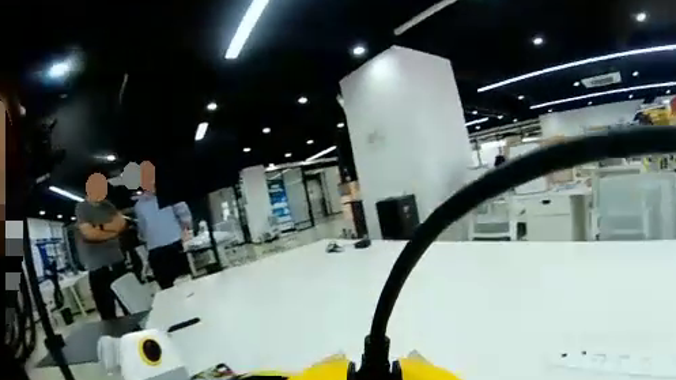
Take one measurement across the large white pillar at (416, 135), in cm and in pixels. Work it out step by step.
Physical span ≈ 139.7 cm
Endpoints: (353, 148), (464, 126)
Span in the image = sqrt((464 - 353)^2 + (148 - 126)^2) = 113 px
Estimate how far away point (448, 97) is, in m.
3.204
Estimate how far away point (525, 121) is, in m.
5.495
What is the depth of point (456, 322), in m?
0.533
